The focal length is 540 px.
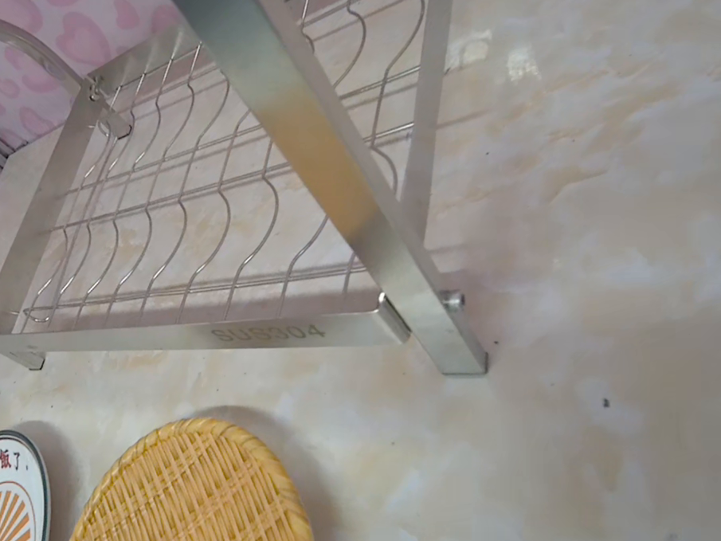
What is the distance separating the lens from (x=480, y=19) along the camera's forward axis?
0.394 metres

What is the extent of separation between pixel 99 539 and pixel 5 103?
0.673 m

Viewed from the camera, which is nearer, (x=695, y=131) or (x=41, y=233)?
(x=695, y=131)

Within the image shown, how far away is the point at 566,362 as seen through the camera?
0.261 meters

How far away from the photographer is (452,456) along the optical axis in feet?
0.843

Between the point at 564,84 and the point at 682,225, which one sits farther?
the point at 564,84

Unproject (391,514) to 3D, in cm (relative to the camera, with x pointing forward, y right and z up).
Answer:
(25.3, 1.3, -10.6)

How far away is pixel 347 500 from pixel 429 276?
11.8 centimetres

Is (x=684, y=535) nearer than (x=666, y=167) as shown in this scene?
Yes

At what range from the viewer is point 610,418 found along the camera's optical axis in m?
0.243

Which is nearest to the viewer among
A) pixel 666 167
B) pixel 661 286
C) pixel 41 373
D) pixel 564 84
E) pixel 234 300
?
pixel 661 286

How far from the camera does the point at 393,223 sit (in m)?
0.189

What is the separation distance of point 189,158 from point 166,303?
0.149 metres

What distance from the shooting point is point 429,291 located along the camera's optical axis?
8.61 inches

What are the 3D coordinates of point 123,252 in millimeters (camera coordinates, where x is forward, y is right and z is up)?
(462, -219, 17)

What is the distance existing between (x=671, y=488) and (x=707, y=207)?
0.112m

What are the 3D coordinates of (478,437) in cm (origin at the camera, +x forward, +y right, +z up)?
(25.8, 4.9, -7.0)

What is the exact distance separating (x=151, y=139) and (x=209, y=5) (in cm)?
45.0

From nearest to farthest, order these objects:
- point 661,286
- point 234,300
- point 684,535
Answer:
point 684,535
point 661,286
point 234,300

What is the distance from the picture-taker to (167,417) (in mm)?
340

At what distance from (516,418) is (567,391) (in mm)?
22

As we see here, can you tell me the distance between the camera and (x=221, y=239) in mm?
403

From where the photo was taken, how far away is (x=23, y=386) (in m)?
0.433
